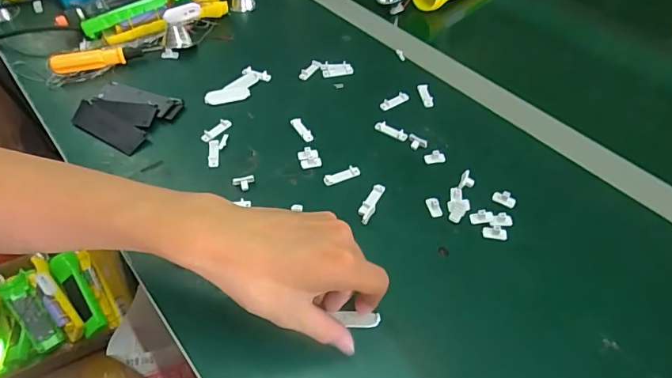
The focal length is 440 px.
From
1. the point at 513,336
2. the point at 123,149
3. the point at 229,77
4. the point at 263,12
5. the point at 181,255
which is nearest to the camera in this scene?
the point at 181,255

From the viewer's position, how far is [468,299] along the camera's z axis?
36.1 centimetres

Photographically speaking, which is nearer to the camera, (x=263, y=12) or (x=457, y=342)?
(x=457, y=342)

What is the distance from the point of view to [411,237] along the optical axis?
0.397m

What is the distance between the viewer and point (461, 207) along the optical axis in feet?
1.352

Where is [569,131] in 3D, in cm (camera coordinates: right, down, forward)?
(25.8, -6.3, 49.0)

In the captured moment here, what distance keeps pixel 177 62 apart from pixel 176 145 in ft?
0.518

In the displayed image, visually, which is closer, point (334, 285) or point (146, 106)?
point (334, 285)

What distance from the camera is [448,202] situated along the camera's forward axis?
0.413 m

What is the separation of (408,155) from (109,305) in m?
0.656

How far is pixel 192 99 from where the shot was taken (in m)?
0.515

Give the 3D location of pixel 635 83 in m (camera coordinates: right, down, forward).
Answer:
(0.347, -0.122, 0.513)

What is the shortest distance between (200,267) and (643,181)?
0.444 meters

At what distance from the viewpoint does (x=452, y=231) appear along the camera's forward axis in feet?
1.317

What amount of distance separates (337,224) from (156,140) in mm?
278

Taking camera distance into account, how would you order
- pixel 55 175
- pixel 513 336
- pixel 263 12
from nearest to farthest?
pixel 55 175 → pixel 513 336 → pixel 263 12

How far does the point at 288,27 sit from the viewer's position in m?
0.630

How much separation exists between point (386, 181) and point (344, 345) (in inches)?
6.91

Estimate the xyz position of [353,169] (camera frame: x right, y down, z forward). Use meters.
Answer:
(0.018, -0.019, 0.444)

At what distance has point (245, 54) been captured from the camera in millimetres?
581

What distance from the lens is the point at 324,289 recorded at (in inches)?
10.93

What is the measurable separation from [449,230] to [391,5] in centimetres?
40.1

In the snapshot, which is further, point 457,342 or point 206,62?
point 206,62
